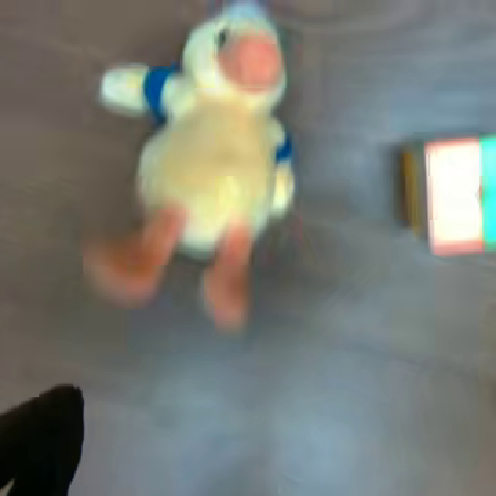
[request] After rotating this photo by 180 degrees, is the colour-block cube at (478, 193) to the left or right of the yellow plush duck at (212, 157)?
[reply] Left.
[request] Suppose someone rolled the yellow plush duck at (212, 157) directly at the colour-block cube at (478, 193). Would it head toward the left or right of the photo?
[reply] Right.
